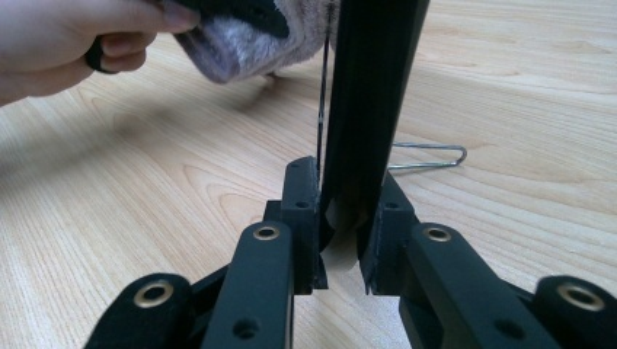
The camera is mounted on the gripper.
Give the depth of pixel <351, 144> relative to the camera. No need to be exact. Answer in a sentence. I'd say 65 millimetres.
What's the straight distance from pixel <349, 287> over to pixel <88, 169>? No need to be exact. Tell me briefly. Close to 211 millimetres.
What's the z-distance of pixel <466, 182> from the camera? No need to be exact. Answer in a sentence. The depth is 172 millimetres.
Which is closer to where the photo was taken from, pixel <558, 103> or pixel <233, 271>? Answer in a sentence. Pixel <233, 271> is the nearer one.
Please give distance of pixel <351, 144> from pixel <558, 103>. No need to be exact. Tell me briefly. Just about 220 millimetres.
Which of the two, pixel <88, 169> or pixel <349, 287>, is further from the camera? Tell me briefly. Looks like pixel <88, 169>.
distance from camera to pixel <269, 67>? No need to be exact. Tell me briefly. Approximately 216 millimetres.
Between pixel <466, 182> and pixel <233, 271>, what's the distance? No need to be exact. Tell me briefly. Close to 152 millimetres.
